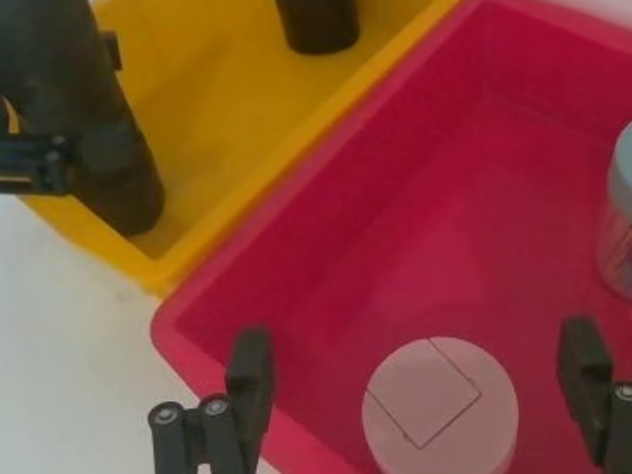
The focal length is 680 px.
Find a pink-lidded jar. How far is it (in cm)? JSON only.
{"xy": [434, 405], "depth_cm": 21.2}
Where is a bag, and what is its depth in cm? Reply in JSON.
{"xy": [50, 76], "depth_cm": 25.8}
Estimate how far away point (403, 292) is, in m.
0.327
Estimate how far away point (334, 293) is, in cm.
32.9
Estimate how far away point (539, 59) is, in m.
0.345
